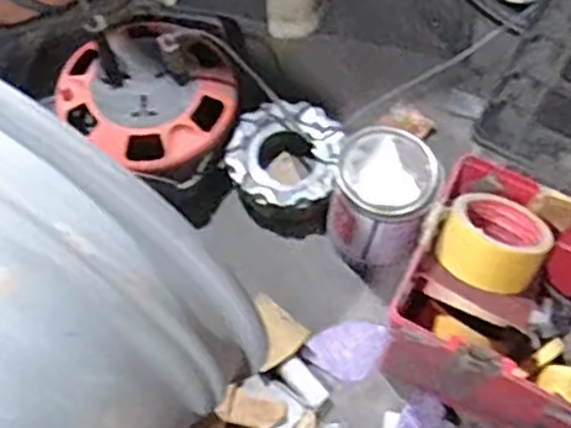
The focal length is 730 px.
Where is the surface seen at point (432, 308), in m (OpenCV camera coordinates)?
(0.143, 0.095, 0.722)

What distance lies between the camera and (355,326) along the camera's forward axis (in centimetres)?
78.0

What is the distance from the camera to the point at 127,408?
42.8 cm

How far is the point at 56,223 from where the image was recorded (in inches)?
15.05

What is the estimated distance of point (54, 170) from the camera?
388 mm

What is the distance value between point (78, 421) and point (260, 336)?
0.477 feet

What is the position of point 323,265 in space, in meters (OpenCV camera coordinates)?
(0.041, 0.060, 0.820)

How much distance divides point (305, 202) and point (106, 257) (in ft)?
1.383

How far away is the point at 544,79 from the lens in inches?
25.44

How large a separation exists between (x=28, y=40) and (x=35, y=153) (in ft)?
1.995

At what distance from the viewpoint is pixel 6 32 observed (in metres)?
0.936

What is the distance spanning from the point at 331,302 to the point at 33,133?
489 mm

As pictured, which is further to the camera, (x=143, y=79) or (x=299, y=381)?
(x=143, y=79)

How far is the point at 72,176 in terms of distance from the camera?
15.40 inches

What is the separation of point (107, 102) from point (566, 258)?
1.659ft

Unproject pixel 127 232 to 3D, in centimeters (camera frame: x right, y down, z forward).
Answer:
(-9.0, 1.1, 41.0)

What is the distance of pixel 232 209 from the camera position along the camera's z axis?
82.9 centimetres

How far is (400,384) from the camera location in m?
0.752
